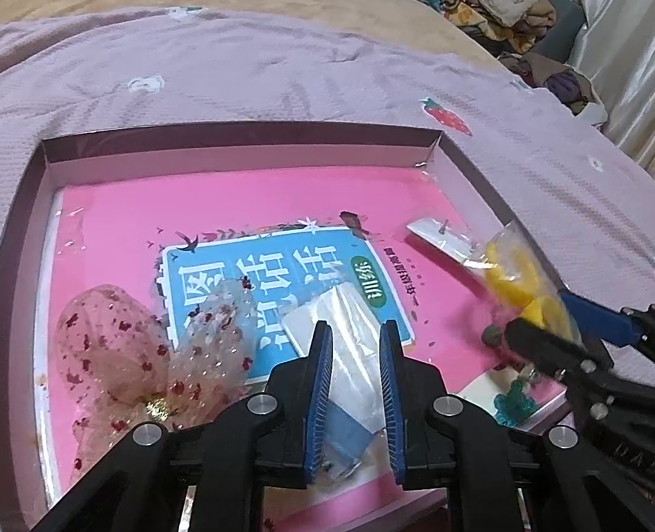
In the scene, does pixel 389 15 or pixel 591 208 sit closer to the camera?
pixel 591 208

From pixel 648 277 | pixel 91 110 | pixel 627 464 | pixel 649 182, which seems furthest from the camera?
pixel 649 182

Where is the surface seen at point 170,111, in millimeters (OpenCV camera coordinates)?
(-126, -119, 258)

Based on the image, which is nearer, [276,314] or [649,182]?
[276,314]

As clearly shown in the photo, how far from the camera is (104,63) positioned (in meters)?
0.278

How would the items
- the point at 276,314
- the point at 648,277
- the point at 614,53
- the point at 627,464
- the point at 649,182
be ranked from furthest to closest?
the point at 614,53 > the point at 649,182 > the point at 648,277 > the point at 276,314 > the point at 627,464

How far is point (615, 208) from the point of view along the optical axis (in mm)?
368

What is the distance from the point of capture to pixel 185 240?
7.93 inches

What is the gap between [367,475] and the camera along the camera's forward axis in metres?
0.146

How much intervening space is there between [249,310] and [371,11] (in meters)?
0.772

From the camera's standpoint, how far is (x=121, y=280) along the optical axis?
175 millimetres

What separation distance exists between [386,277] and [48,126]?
0.270 meters

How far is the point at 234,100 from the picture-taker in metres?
0.289

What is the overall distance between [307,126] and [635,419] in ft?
0.817

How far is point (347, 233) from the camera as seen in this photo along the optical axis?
233 millimetres

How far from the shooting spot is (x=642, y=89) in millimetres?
1008

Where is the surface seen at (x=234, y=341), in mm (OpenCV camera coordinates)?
(-35, 28, 135)

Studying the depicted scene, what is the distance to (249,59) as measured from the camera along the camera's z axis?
344mm

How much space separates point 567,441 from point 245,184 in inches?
8.92

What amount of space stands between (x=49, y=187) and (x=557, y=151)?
55.5 centimetres

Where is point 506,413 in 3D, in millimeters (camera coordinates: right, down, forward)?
(97, 84, 180)

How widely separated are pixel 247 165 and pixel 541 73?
1584 mm

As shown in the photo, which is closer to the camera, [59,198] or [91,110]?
[59,198]
